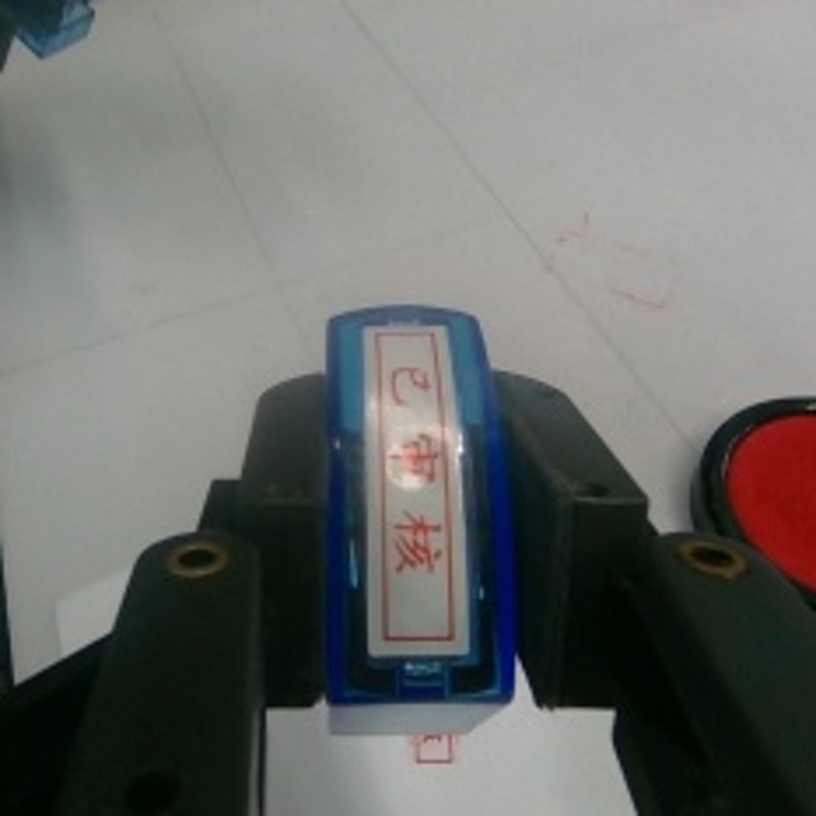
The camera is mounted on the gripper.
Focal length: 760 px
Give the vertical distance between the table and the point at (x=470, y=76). 0 mm.
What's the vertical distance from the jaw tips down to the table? 101 mm.
